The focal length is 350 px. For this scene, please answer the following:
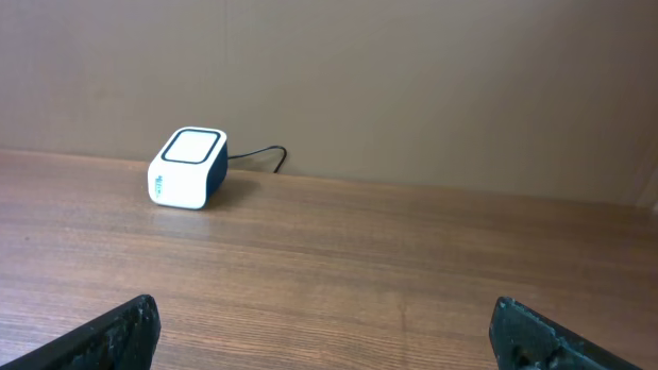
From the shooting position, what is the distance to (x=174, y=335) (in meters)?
0.308

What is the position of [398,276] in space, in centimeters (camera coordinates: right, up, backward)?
(8.2, -10.9, -40.8)

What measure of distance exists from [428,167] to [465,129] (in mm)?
91

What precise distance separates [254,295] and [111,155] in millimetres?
496

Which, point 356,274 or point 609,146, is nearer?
point 356,274

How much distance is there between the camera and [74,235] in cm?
42.9

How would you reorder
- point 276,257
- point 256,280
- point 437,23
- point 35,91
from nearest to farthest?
point 256,280, point 276,257, point 437,23, point 35,91

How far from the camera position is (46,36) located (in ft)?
1.907

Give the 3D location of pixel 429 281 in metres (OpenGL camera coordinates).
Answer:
(0.118, -0.113, -0.404)

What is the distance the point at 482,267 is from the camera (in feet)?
1.429

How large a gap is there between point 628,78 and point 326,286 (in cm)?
58.6

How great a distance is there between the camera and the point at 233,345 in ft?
0.997

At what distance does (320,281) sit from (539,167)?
0.478 metres

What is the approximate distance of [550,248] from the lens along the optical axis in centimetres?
48.9

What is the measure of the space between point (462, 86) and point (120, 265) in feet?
1.834

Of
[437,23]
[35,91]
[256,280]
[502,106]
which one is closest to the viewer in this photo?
[256,280]

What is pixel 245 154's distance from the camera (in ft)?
2.133

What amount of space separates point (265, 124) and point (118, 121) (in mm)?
280

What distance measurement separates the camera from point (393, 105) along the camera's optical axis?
1.952 ft

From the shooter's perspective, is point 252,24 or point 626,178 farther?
point 626,178

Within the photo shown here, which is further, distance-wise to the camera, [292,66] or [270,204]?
[292,66]

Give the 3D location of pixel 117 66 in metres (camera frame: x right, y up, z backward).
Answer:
(-0.371, 0.208, -0.596)

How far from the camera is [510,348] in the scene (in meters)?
0.086
